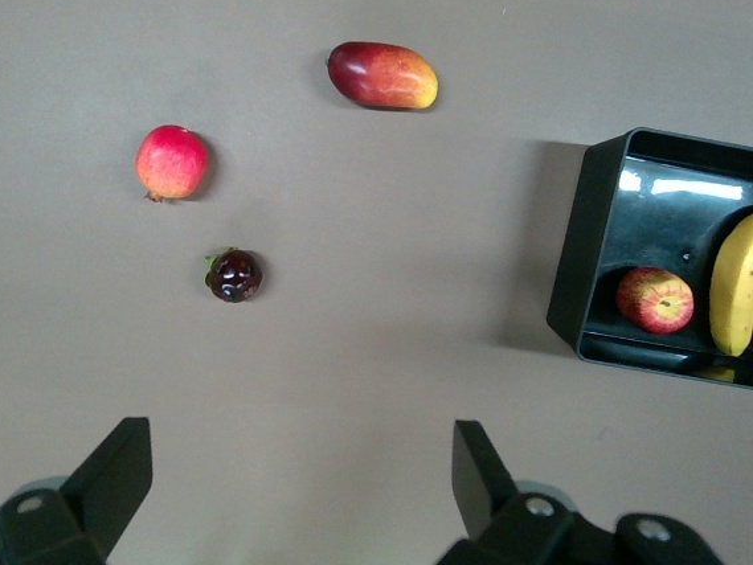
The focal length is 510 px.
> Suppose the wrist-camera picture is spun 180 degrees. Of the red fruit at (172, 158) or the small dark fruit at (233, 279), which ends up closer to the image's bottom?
the red fruit
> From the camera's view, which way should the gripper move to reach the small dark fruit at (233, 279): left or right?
left
